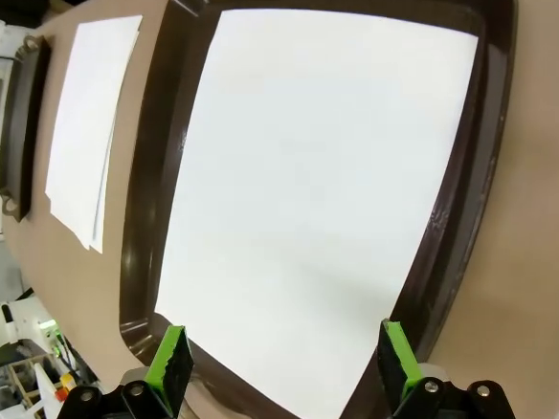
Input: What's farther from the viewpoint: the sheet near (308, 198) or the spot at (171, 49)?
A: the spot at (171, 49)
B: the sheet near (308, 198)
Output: A
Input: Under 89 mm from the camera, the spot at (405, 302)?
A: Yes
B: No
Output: B
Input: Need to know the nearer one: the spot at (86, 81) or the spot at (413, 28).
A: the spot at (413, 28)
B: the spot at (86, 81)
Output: A
